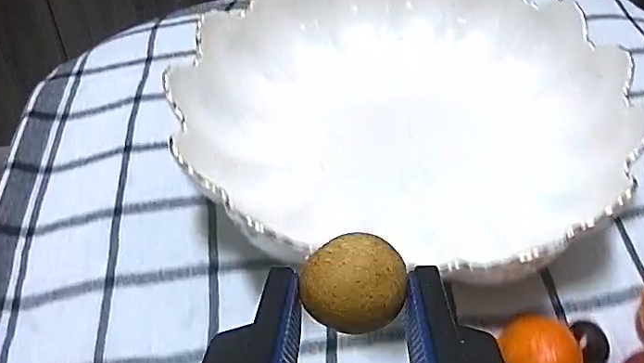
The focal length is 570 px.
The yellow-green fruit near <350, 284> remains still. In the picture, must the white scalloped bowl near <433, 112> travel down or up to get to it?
Down.

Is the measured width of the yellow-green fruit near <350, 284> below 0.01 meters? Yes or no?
No.

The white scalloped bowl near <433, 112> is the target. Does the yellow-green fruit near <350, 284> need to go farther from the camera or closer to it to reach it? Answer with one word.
Farther.

